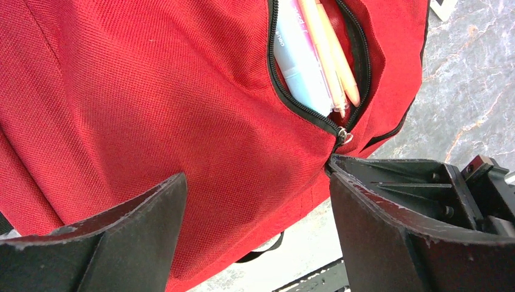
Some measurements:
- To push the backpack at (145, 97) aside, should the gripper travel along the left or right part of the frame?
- Left
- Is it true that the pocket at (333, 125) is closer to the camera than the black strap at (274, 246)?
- Yes
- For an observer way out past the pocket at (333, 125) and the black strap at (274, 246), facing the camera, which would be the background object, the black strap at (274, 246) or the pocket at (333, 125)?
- The pocket
